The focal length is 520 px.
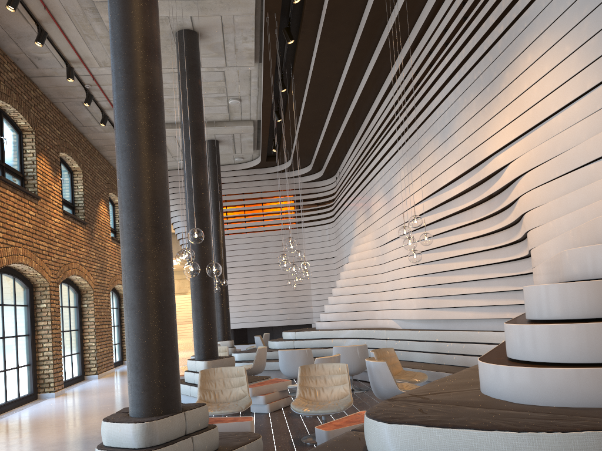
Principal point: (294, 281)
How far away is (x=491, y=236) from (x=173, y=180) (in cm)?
1233

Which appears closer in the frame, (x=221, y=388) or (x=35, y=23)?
(x=221, y=388)

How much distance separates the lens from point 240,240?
16592 mm

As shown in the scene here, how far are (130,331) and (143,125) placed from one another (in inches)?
59.0

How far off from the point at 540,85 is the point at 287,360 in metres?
5.31

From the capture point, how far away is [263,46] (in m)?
9.00

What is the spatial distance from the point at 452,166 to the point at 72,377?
9.92 meters

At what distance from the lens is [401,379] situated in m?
7.03

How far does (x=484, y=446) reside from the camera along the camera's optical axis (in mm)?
1908

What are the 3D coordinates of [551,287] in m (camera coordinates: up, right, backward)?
(-0.03, 1.21, -2.44)

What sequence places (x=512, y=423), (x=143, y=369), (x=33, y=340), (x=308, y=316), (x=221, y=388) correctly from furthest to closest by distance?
(x=308, y=316), (x=33, y=340), (x=221, y=388), (x=143, y=369), (x=512, y=423)

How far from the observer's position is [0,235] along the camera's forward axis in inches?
328

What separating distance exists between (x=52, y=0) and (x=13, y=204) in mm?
3309

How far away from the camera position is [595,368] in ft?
6.94

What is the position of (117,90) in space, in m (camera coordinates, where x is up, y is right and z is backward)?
(1.41, -1.30, -3.82)

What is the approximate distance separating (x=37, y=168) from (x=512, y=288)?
8790 mm

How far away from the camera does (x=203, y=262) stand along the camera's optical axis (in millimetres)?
8141

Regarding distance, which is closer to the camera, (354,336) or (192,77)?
(192,77)

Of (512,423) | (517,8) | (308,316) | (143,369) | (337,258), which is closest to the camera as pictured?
(512,423)

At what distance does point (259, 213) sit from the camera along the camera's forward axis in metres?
16.5

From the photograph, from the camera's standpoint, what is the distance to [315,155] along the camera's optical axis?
47.2 feet

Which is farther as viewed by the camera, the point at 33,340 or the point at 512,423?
the point at 33,340

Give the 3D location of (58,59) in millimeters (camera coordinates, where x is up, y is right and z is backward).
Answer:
(3974, -4219, -9248)
